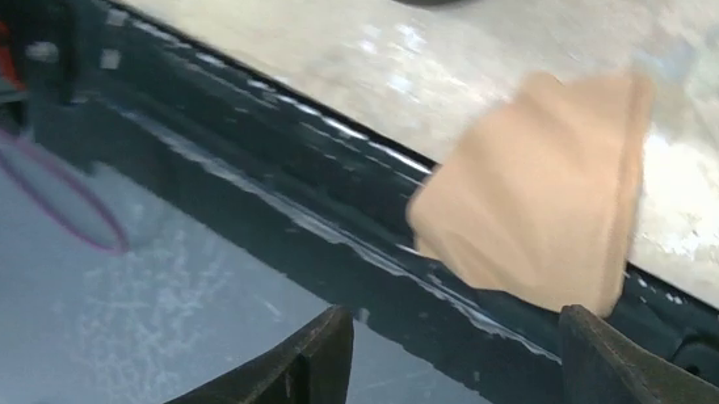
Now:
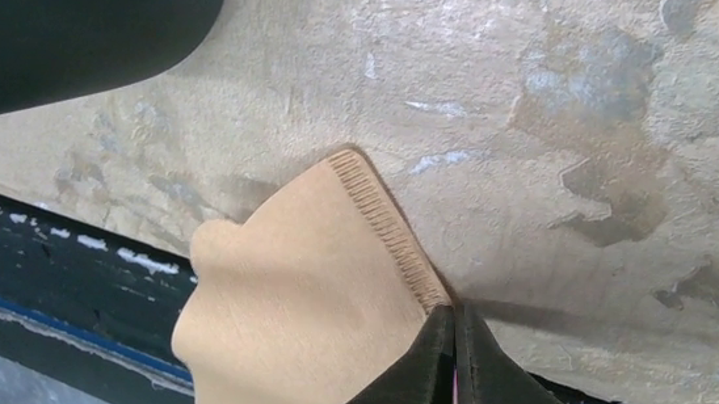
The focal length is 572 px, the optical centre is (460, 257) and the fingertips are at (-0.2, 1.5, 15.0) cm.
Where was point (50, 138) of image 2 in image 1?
[321, 35]
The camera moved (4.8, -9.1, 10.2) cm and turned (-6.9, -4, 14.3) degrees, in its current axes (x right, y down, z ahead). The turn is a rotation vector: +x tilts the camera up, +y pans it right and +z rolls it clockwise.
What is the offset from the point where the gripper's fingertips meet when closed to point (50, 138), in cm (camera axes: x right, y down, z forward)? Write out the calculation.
In image 1: (321, 35)
Lens distortion: small
With the camera's turn undone = (321, 35) rotated by (6.9, 4, -14.3) degrees = (296, -4)
Disparity in x = 296 − 50 = 246 px
Pixels from centre = 296 − 460 = -164 px
Depth = (focal length × move right − pixels from centre × move ahead) / disparity = (572 × 4.8 − (-164) × 10.2) / 246 = (2745.6 − (-1672.8)) / 246 = 4418.4 / 246 = 18.0 cm
Right of the camera ≈ -13.1 cm
Down from the camera ≈ -3.8 cm
Offset = (right, down, depth) − fingertips = (-13.1, -3.8, 18.0) − (-0.2, 1.5, 15.0) = (-12.9, -5.3, 3.0) cm
Between the fingers? no
